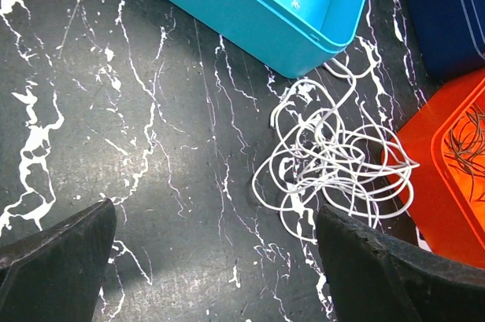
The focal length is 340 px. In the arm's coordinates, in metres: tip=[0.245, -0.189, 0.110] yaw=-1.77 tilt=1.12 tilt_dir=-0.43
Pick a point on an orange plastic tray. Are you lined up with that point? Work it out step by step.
Orange plastic tray: pixel (459, 225)
Spot straight below the gripper: (156, 218)
Offset right in the picture: about 0.263 m
Offset up in the picture: about -0.003 m
Picture right, in the arm's axes = (cos(yaw), sin(yaw)) = (cos(-1.77), sin(-1.77)) = (-0.198, -0.980)
Picture up, in the arm's axes = (-sin(yaw), cos(yaw)) = (0.980, -0.198)
Move = offset right * picture right + offset up * picture up = 0.263 * (-0.198, -0.980) + (-0.003) * (0.980, -0.198) = (-0.055, -0.257) m
Target = tip + move = (0.245, -0.189) + (-0.055, -0.257) = (0.190, -0.446) m
Distance to move = sqrt((-0.055)^2 + (-0.257)^2) = 0.263 m
Lined up (within 0.02 m)? 0.263 >= 0.02, so no
